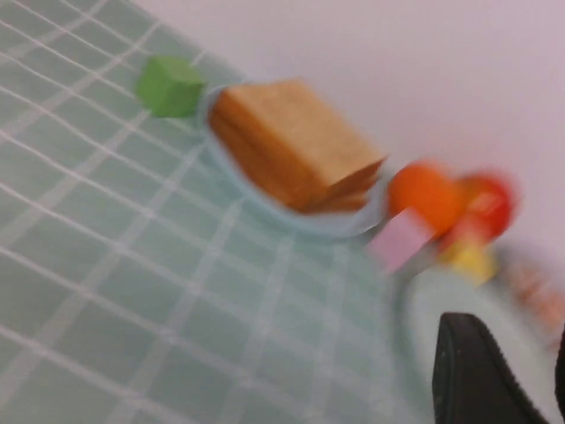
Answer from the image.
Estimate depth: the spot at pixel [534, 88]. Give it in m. 0.523 m
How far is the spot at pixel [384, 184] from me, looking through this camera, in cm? 56.6 cm
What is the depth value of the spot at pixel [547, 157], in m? 0.555 m
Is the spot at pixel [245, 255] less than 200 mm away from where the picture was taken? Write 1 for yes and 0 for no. 0
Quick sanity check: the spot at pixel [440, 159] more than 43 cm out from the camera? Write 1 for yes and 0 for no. 1
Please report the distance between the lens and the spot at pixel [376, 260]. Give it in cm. 47.9 cm
